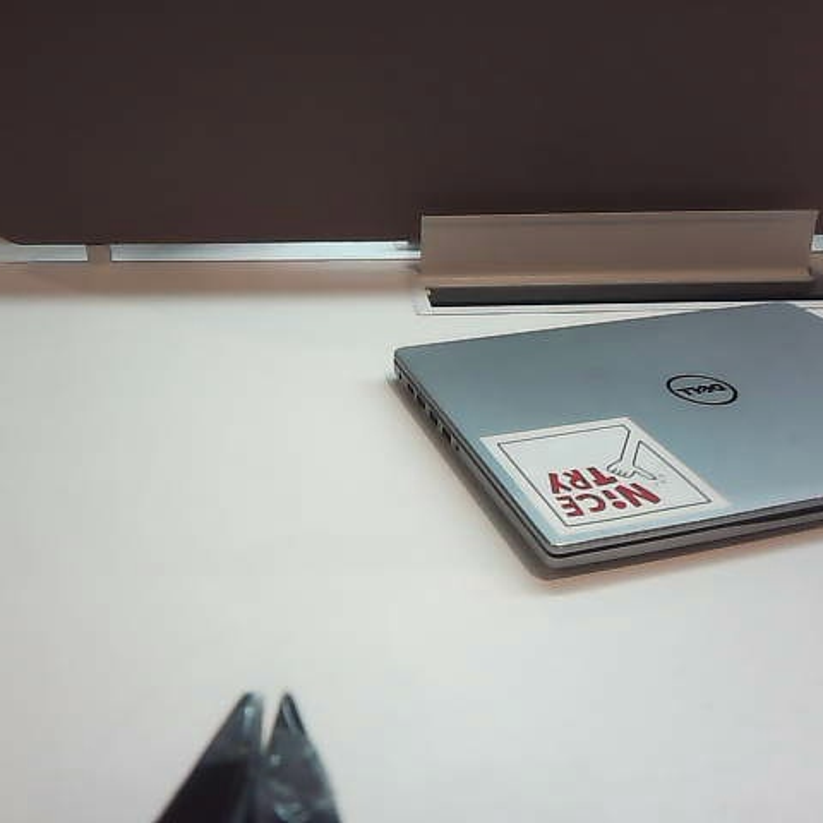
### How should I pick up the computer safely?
Keep it closed and support it firmly from underneath, without squeezing hard on the screen side.

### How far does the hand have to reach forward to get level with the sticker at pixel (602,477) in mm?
~274 mm

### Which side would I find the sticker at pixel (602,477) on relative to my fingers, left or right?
right

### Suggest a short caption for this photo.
Closed laptop on a white desk

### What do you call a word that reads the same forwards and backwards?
It is called a palindrome.

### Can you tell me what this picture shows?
A closed silvery Dell laptop with a "Nice Try" sticker lies on a white desk in front of a dark panel, with the tips of a dark gripper visible at the bottom.

